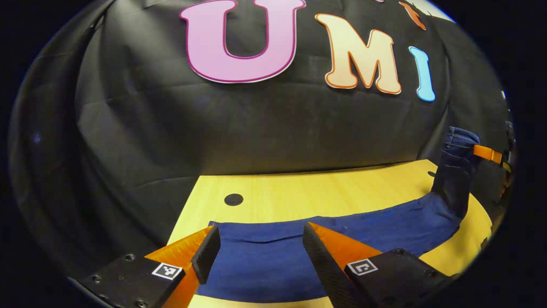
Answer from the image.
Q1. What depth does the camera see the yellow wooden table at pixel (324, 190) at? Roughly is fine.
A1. 50 centimetres.

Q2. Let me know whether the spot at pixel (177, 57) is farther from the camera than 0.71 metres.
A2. No.

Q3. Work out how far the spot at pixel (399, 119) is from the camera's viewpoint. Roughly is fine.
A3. 50 centimetres.

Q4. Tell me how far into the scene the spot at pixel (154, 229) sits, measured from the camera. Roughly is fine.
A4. 60 centimetres.

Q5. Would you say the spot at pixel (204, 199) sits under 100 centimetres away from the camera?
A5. Yes.

